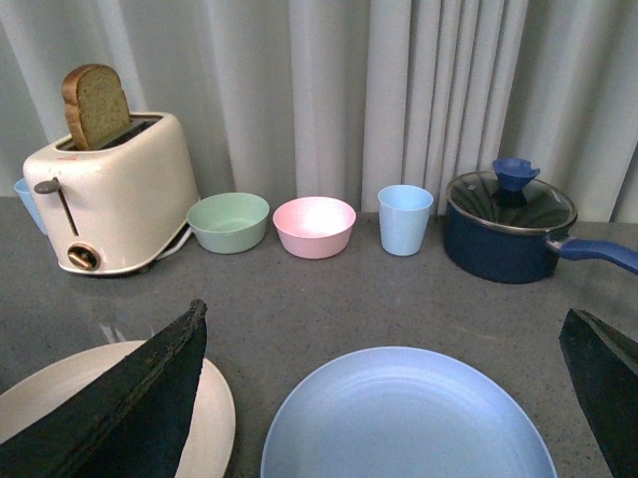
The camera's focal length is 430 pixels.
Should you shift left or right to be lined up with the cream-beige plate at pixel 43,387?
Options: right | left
left
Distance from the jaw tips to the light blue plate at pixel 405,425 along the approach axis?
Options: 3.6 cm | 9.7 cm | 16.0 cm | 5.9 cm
16.0 cm
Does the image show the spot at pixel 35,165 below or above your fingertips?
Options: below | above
above
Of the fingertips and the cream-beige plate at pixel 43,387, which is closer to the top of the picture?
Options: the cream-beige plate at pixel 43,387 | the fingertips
the fingertips
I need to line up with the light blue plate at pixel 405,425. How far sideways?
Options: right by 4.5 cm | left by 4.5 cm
right by 4.5 cm
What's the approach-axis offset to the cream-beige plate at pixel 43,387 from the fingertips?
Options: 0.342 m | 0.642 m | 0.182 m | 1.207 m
0.182 m
